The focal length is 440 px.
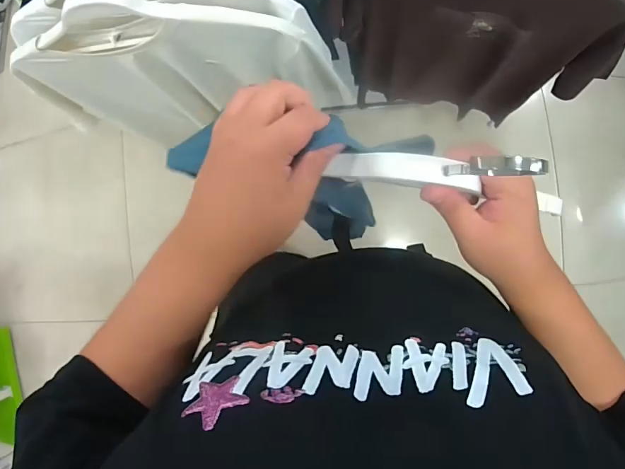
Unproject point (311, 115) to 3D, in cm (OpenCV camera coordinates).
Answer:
(0.0, -8.3, 29.8)

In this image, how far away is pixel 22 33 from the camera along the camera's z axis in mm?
512

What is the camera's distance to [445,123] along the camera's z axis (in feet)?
5.014

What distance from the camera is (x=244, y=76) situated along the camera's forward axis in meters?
0.662

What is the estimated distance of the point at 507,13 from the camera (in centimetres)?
59.0

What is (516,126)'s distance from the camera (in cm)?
151.0

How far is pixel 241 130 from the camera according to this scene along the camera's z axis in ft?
0.963

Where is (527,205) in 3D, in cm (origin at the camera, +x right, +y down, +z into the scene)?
(16.8, -2.4, 31.0)

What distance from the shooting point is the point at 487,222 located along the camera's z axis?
315mm

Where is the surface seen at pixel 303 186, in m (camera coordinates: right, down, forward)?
(-0.006, -0.033, 0.302)

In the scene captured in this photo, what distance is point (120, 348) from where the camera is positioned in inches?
11.81

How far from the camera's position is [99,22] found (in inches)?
21.56

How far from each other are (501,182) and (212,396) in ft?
0.833
